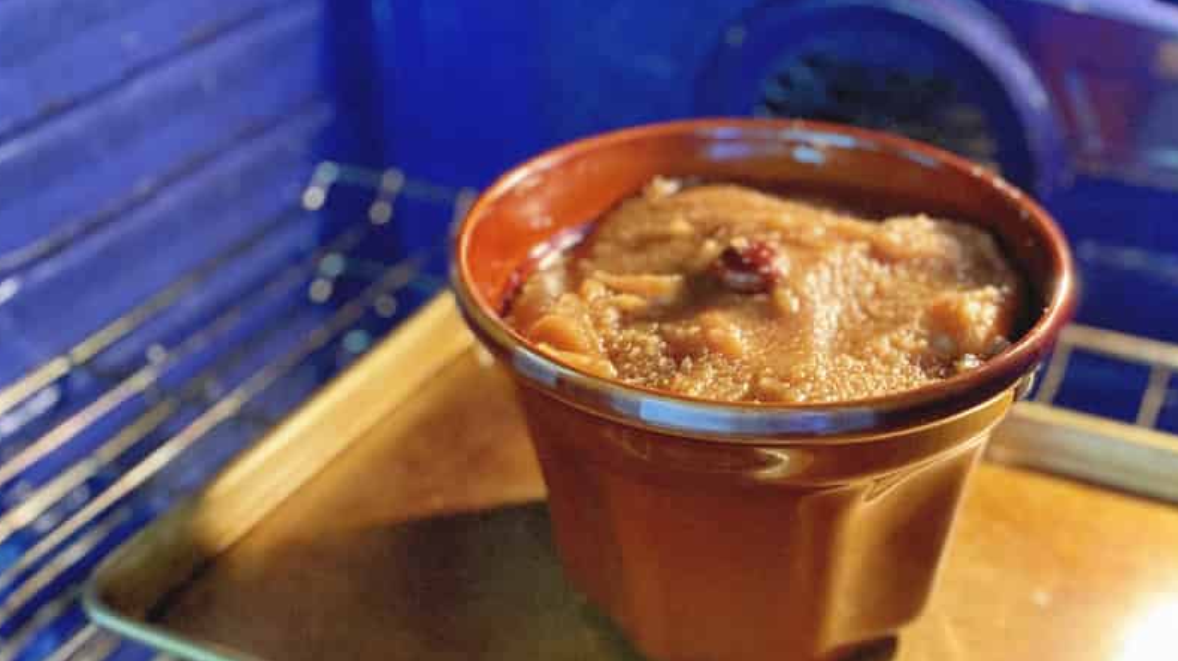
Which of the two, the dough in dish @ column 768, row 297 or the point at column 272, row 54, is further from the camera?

The point at column 272, row 54

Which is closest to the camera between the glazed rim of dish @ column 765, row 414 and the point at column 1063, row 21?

The glazed rim of dish @ column 765, row 414

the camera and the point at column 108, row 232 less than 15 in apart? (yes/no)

No

